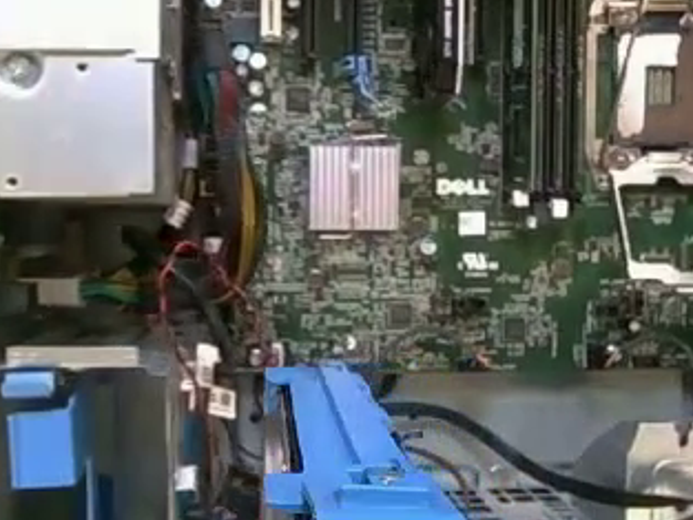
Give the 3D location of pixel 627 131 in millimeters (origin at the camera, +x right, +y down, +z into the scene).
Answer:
(140, -64, 459)

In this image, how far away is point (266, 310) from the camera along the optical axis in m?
0.439

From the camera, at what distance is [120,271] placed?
1.190 ft

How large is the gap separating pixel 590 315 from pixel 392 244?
10.9cm

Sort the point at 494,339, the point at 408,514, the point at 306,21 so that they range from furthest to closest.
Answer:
the point at 494,339, the point at 306,21, the point at 408,514

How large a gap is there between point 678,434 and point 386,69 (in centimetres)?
21.6

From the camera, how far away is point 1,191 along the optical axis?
0.905 feet

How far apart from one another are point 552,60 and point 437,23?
0.100 m

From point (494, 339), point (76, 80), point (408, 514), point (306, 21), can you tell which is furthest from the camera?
point (494, 339)

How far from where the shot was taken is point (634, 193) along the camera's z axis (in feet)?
1.518

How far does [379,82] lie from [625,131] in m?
0.127

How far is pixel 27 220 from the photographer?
318 millimetres

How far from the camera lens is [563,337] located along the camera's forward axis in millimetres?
461

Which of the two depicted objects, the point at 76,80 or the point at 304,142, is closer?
the point at 76,80

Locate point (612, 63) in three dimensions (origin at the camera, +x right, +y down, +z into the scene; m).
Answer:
(0.132, -0.099, 0.458)

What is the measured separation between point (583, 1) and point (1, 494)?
14.14 inches

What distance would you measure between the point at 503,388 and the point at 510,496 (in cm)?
5.6

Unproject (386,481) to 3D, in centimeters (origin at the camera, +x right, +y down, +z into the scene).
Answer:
(0.5, 2.8, 11.3)

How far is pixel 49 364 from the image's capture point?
0.941 feet

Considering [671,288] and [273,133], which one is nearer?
[273,133]

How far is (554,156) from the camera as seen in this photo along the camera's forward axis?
452 millimetres

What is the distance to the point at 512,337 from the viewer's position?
45.7 cm
